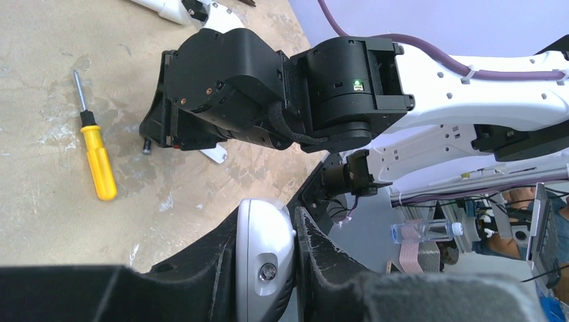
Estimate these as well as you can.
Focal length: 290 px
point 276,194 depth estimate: 21 in.
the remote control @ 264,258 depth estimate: 3 in.
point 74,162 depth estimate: 12 in.
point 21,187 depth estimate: 10 in.
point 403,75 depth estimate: 9 in.
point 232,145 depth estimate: 19 in.
